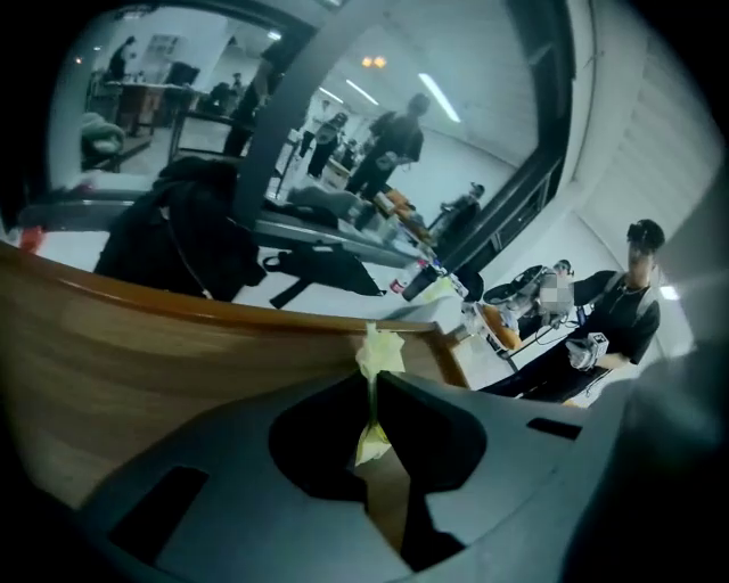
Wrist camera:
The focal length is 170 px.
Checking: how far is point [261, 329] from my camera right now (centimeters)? 10.8 centimeters.
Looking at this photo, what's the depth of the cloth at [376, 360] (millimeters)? 104 millimeters.
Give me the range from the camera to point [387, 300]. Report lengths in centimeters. 78.2 centimeters.
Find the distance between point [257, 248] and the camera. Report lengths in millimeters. 460 millimeters.
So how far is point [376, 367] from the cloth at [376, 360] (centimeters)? 0.4 centimeters.
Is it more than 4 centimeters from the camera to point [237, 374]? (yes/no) Yes.
